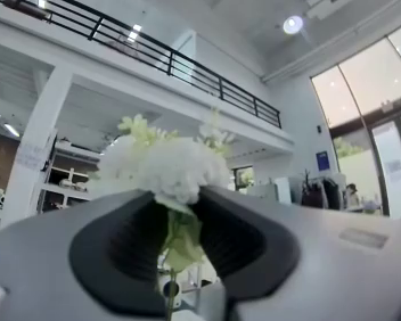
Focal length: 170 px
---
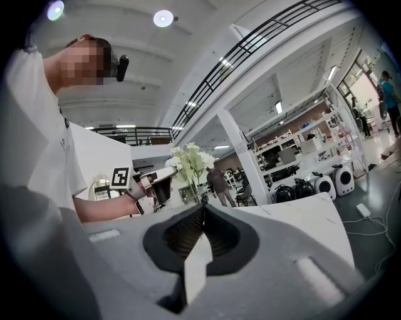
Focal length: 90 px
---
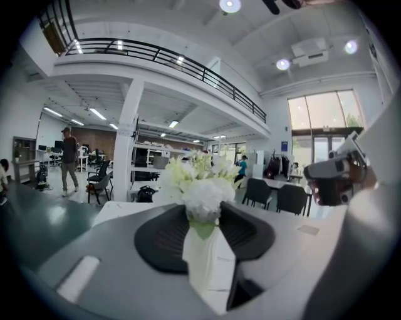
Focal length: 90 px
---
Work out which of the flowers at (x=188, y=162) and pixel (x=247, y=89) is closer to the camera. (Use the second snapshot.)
The flowers at (x=188, y=162)
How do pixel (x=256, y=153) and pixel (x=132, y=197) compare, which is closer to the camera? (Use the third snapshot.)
Pixel (x=132, y=197)
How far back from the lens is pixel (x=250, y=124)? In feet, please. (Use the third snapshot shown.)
10.1 ft
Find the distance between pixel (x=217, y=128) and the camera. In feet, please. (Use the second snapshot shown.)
10.3 ft
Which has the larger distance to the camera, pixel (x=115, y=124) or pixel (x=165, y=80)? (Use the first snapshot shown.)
Pixel (x=115, y=124)
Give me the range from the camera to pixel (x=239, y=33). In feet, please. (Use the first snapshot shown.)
14.2 ft
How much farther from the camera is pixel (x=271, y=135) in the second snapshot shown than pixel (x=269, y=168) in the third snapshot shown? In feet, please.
4.5 ft
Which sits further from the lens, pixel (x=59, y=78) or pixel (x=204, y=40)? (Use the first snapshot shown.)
Pixel (x=204, y=40)
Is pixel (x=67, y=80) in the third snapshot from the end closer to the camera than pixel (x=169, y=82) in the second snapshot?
Yes
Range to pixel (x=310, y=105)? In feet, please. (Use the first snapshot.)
14.7 ft
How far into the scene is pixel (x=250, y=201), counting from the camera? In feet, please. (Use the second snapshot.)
8.7 ft
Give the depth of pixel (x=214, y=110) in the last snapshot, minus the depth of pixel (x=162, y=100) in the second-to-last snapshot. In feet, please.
-5.9 ft
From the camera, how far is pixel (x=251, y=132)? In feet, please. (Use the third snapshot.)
15.0 ft
